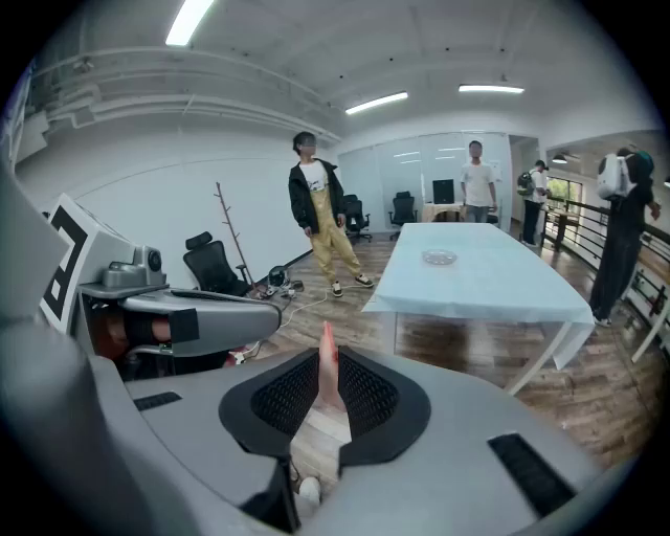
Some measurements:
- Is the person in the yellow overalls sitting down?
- No, the person in the yellow overalls is standing.
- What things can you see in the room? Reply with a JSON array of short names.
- ["table with pale blue cover", "clear dish", "black office chairs", "people", "coat rack", "backpacks", "black railing", "ceiling lights", "wooden floor", "black gripper fingers"]
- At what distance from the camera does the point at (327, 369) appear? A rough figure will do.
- 0.1m or so.
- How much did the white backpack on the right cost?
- Can't tell from the photo.
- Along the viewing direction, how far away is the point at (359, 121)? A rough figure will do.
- Close to 3.1m.
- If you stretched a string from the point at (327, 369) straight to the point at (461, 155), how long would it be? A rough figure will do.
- About 4.6m.
